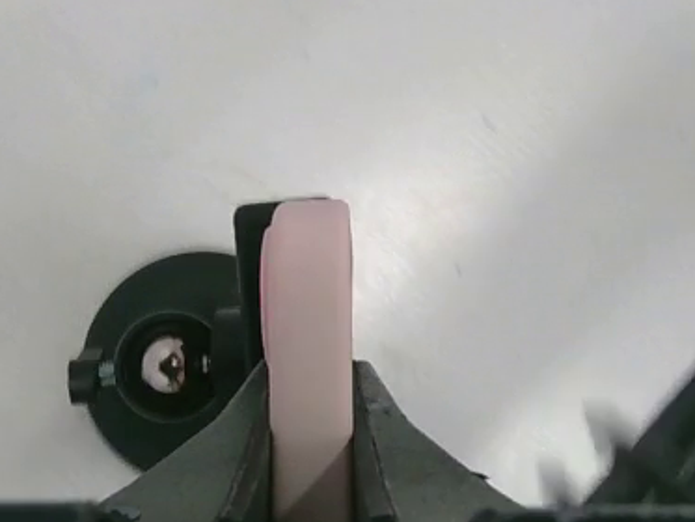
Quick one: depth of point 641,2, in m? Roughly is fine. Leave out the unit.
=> 0.39
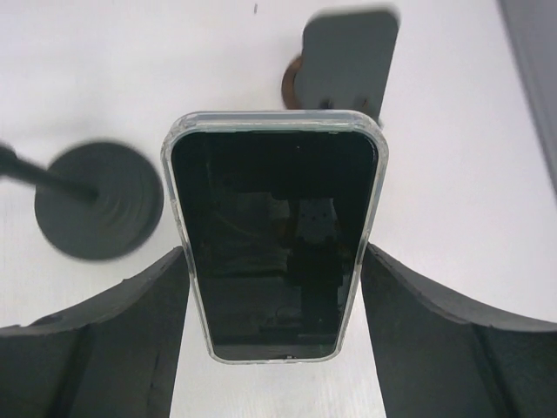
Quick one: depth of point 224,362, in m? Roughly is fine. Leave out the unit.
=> 0.19
